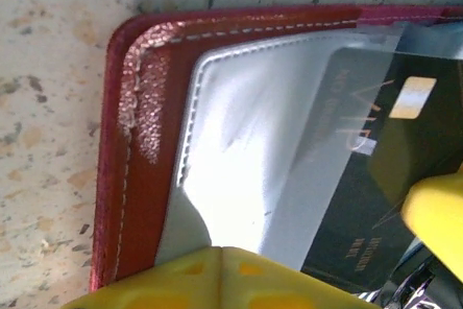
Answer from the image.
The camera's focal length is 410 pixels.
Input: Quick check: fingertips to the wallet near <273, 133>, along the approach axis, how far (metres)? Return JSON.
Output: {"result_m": 0.006}
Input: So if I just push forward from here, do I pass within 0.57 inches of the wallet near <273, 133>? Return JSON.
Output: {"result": false}
